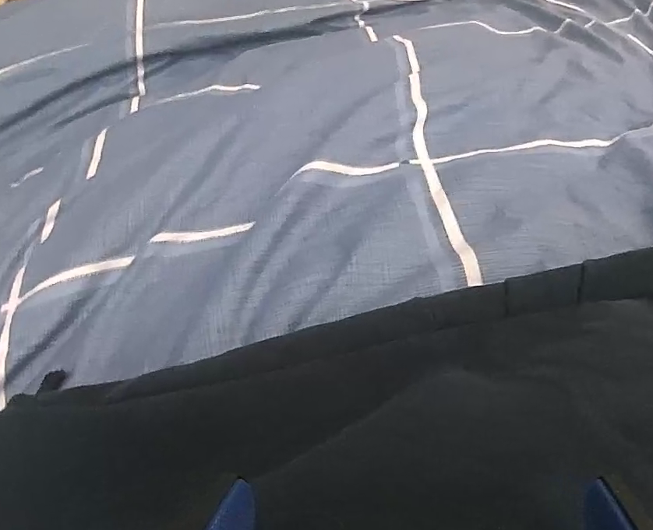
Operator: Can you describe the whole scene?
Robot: A black piece of fabric with a waistband-like edge lies across the lower part of the view. Behind it is a wrinkled blue-grey cloth with pale, broken lines crossing it. Two blue tips poke in at the bottom edge.
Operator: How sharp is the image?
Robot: The image is somewhat soft and lacks fine detail.
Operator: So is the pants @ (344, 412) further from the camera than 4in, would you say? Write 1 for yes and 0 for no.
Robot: 1
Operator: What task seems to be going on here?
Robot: Handling or folding clothing
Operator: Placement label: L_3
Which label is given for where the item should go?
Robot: The item should go to L_3.
